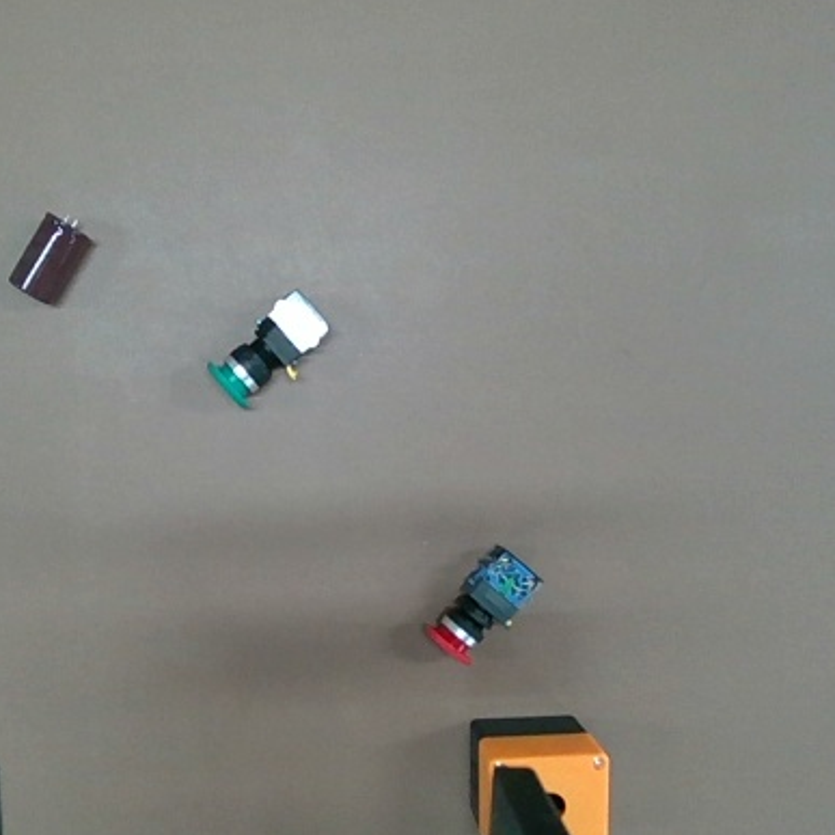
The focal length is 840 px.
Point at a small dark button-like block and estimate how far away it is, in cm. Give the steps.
Position in the image: (59, 244)
Edge pixels: (30, 293), (74, 222)
Size in pixels = √((74 − 30)² + (293 − 222)²) = 84 px
True size ≈ 5.3 cm
Depth = focal length × true size / size in pixels = 840 × 5.3 / 84 = 53.0 cm
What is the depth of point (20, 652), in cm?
58.2
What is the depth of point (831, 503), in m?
0.57
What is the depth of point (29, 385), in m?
0.56
